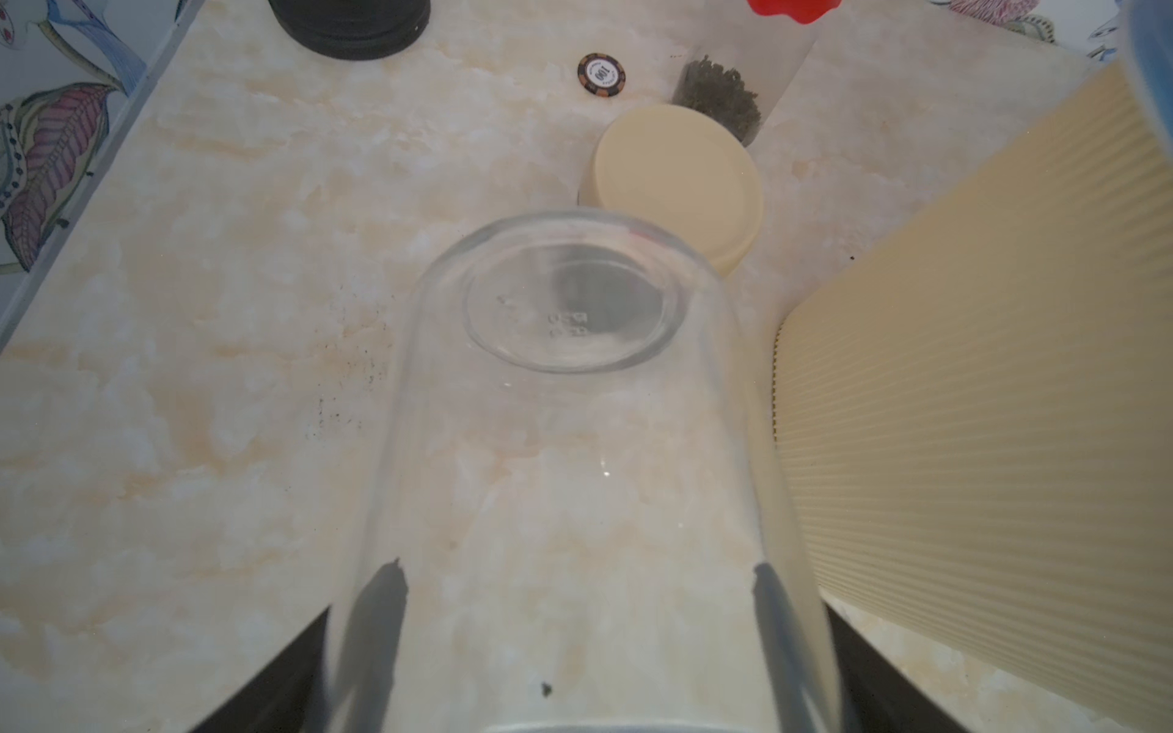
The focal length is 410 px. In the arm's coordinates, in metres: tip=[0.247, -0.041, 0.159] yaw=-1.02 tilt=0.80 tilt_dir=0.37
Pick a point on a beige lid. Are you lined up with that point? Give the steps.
Beige lid: pixel (669, 171)
Where the gripper would land, going straight down: (534, 536)
Gap right in the picture ≈ 0.047 m
Gap up in the picture ≈ 0.146 m
Picture right, in the arm's axes = (cos(yaw), sin(yaw)) = (cos(-1.02), sin(-1.02)) = (0.523, -0.852)
Picture up, in the arm's axes = (-sin(yaw), cos(yaw)) = (0.852, 0.523)
Move = gap right * picture right + gap up * picture up = 0.047 * (0.523, -0.852) + 0.146 * (0.852, 0.523) = (0.149, 0.036) m
New position = tip + move = (0.247, -0.041) + (0.149, 0.036) = (0.396, -0.005) m
Length of the move = sqrt(0.149^2 + 0.036^2) = 0.153 m
Lined up (within 0.02 m)? 0.153 >= 0.02, so no
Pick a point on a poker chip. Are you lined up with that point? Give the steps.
Poker chip: pixel (600, 72)
Where the gripper would land, going straight down: (534, 536)
Gap right in the picture ≈ 0.044 m
Gap up in the picture ≈ 0.330 m
Picture right, in the arm's axes = (cos(yaw), sin(yaw)) = (cos(-1.02), sin(-1.02)) = (0.523, -0.852)
Picture up, in the arm's axes = (-sin(yaw), cos(yaw)) = (0.852, 0.523)
Move = gap right * picture right + gap up * picture up = 0.044 * (0.523, -0.852) + 0.330 * (0.852, 0.523) = (0.304, 0.135) m
New position = tip + move = (0.247, -0.041) + (0.304, 0.135) = (0.551, 0.094) m
Length of the move = sqrt(0.304^2 + 0.135^2) = 0.333 m
Lined up (within 0.02 m)? 0.333 >= 0.02, so no
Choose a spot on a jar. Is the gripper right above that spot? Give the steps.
Jar: pixel (747, 57)
Where the gripper would land, going straight down: (534, 536)
Gap right in the picture ≈ 0.118 m
Gap up in the picture ≈ 0.261 m
Picture right, in the arm's axes = (cos(yaw), sin(yaw)) = (cos(-1.02), sin(-1.02)) = (0.523, -0.852)
Picture up, in the arm's axes = (-sin(yaw), cos(yaw)) = (0.852, 0.523)
Move = gap right * picture right + gap up * picture up = 0.118 * (0.523, -0.852) + 0.261 * (0.852, 0.523) = (0.284, 0.036) m
New position = tip + move = (0.247, -0.041) + (0.284, 0.036) = (0.531, -0.005) m
Length of the move = sqrt(0.284^2 + 0.036^2) = 0.286 m
Lined up (within 0.02 m)? 0.286 >= 0.02, so no
